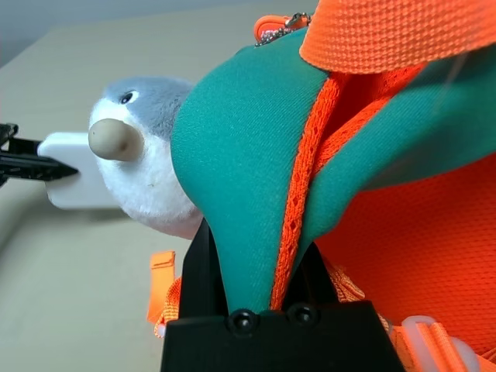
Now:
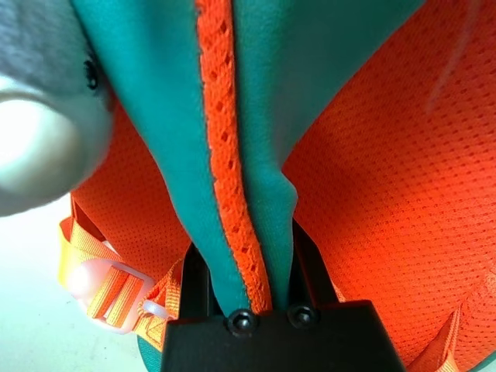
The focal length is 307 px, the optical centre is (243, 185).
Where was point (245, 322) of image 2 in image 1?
on the gripper
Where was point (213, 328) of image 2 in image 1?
on the gripper
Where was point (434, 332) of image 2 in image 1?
out of view
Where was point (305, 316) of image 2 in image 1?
on the gripper
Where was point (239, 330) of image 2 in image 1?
on the gripper
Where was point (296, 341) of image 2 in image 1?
on the gripper
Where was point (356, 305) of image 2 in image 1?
on the gripper
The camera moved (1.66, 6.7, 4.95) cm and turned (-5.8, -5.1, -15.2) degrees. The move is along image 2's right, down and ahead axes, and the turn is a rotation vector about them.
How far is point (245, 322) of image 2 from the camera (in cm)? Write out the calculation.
Match in image 1: it moves with the camera, so can't triangulate
Depth by eye ~ 7.1 cm
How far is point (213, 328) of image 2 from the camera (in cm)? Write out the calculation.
Match in image 1: it moves with the camera, so can't triangulate
Depth by eye ~ 6.9 cm
